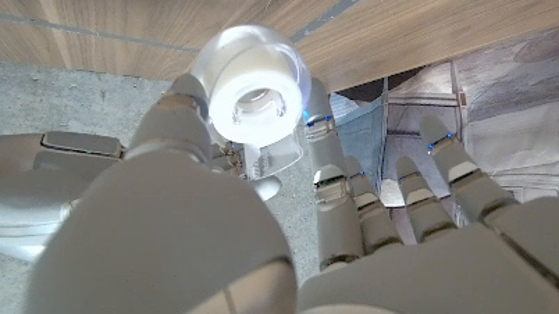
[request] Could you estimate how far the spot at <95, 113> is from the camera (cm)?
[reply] approximately 64.7 cm
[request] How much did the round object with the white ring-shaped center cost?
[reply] The photo doesn't show its price, so I can't tell.
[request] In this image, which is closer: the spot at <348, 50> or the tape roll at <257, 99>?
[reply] the tape roll at <257, 99>
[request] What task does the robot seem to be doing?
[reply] The robot seems to be grasping or handling a round object with a white ring-shaped center.
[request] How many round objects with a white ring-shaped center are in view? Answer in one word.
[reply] One
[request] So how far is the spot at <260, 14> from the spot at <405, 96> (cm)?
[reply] approximately 33.9 cm
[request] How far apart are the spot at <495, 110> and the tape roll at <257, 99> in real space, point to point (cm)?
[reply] approximately 43.6 cm
